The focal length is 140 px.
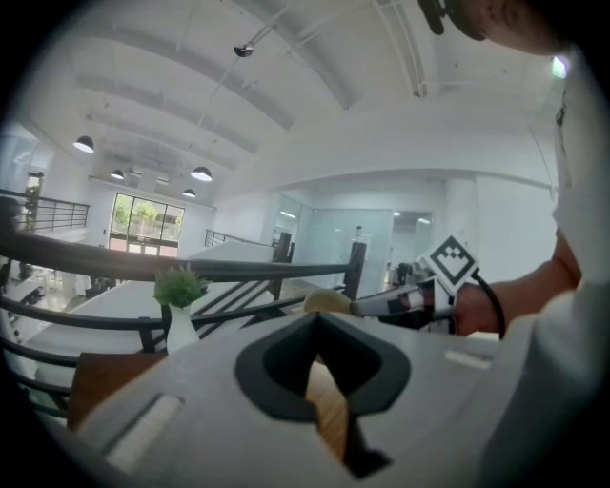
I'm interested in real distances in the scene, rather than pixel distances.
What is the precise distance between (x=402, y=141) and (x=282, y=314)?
10.057ft

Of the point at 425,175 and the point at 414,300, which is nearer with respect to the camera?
the point at 414,300

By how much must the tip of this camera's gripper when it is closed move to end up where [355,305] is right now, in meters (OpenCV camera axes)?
(0.057, 0.047, 0.096)

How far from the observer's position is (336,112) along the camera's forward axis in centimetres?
216.9

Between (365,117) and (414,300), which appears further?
(365,117)

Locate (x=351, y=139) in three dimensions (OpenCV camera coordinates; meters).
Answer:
(0.588, -1.551, 1.903)

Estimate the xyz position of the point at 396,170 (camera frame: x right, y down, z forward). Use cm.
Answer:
(100.4, -84.2, 147.5)

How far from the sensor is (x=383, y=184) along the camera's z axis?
11.490 ft

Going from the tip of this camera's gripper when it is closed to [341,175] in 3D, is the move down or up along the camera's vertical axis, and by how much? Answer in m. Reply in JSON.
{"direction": "up", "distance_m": 0.988}

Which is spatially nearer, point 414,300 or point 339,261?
point 414,300

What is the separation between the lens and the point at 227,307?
187.0cm

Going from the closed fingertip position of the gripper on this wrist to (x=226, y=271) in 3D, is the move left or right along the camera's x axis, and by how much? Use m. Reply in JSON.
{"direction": "left", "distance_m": 0.349}

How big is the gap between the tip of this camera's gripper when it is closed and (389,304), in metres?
0.121

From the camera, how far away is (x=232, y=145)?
11.670 ft

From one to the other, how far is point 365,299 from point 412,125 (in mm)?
2337

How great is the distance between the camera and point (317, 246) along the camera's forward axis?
4578mm

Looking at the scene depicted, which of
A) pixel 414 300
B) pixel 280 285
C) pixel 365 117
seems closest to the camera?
pixel 414 300

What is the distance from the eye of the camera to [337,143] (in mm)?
2044

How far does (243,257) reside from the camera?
213.0cm

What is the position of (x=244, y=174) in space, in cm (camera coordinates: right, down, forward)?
(-216.4, -207.9, 406.5)

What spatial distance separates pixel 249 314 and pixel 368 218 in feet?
12.164

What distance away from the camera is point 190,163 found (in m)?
4.150

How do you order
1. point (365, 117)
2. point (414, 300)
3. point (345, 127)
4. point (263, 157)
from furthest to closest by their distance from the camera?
point (263, 157) > point (345, 127) > point (365, 117) > point (414, 300)

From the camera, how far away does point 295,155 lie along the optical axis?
2624 millimetres

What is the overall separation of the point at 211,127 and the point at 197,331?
4636mm

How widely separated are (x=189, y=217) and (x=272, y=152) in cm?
547.9

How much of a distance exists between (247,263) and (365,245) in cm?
153.2
